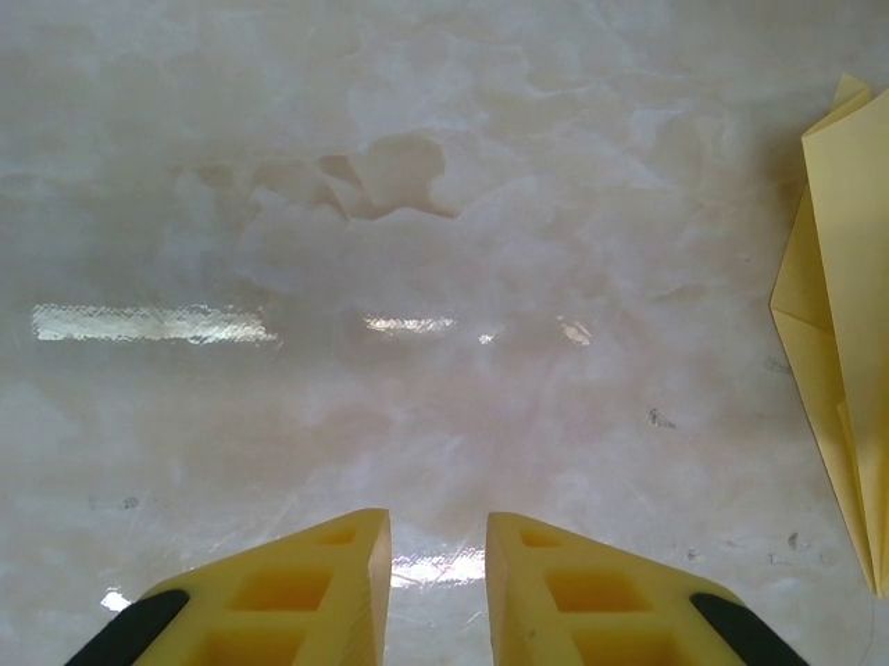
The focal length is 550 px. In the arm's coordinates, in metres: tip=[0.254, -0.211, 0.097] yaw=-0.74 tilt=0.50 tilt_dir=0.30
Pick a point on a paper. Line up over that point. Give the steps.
Paper: at (850, 235)
Where the gripper would land: (368, 435)
Offset right in the picture ≈ 0.150 m
Offset up in the picture ≈ 0.066 m
Picture right, in the arm's axes = (cos(yaw), sin(yaw)) = (cos(-0.74), sin(-0.74)) = (0.738, -0.674)
Picture up, in the arm's axes = (-sin(yaw), cos(yaw)) = (0.674, 0.738)
Move = offset right × picture right + offset up × picture up = 0.150 × (0.738, -0.674) + 0.066 × (0.674, 0.738) = (0.155, -0.052) m
New position = tip + move = (0.254, -0.211) + (0.155, -0.052) = (0.409, -0.263) m
Distance to move = √(0.155² + (-0.052)²) = 0.163 m
Lined up before the move (within 0.02 m)? 0.163 ≥ 0.02, so no
